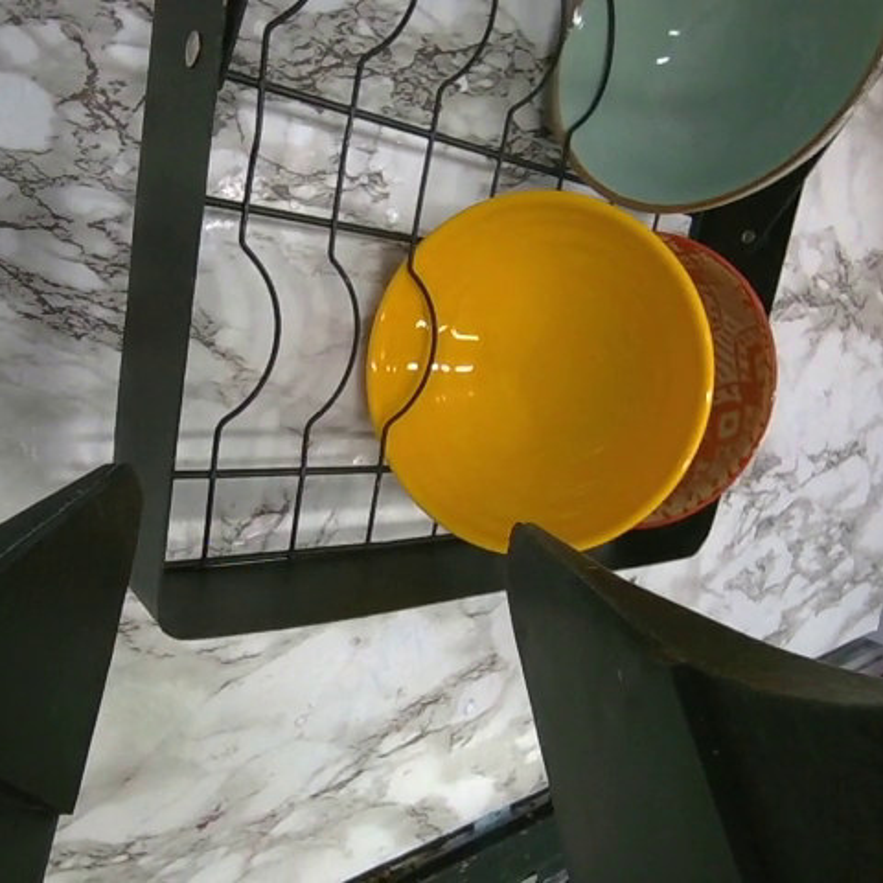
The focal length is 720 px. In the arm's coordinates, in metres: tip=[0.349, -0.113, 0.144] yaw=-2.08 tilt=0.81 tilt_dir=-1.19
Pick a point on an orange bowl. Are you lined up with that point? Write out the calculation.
Orange bowl: pixel (745, 348)
Spot straight below the gripper: (166, 449)
Gap right in the picture ≈ 0.193 m
Gap up in the picture ≈ 0.024 m
Picture right, in the arm's axes = (cos(yaw), sin(yaw)) = (cos(-2.08), sin(-2.08)) = (-0.487, -0.873)
Picture up, in the arm's axes = (-sin(yaw), cos(yaw)) = (0.873, -0.487)
Move = gap right * picture right + gap up * picture up = 0.193 * (-0.487, -0.873) + 0.024 * (0.873, -0.487) = (-0.073, -0.180) m
Target = tip + move = (0.349, -0.113) + (-0.073, -0.180) = (0.276, -0.293) m
Distance to move = sqrt((-0.073)^2 + (-0.180)^2) = 0.194 m
Lined up (within 0.02 m)? 0.194 >= 0.02, so no
